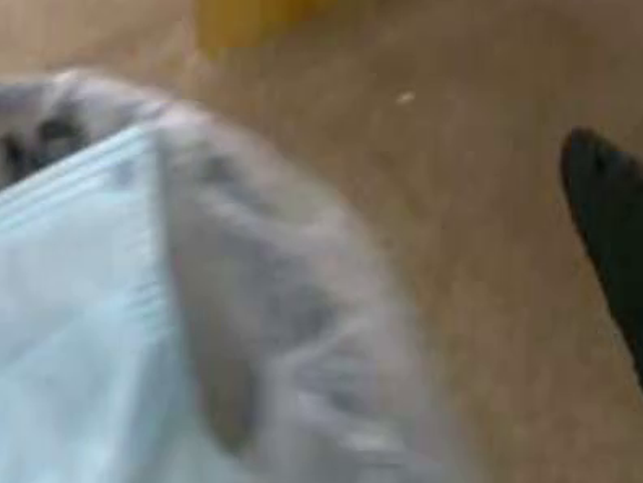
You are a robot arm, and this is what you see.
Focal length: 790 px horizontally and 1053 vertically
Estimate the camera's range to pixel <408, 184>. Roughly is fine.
It's about 31 in away.
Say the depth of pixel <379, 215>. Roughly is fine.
29 in.
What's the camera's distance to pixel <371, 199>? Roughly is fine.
It's about 30 in away.
